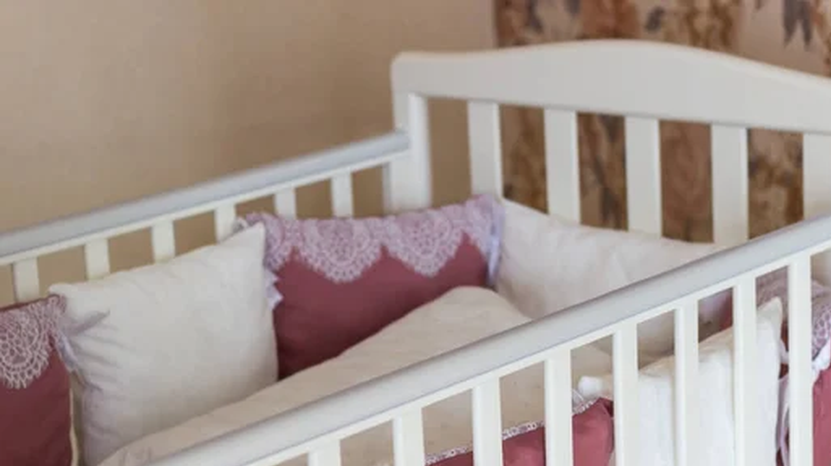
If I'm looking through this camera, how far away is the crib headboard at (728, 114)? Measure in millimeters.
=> 2451 millimeters
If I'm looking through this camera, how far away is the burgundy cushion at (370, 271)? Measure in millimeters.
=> 2631 millimeters
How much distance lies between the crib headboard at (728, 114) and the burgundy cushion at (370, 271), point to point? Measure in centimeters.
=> 44.7 centimeters
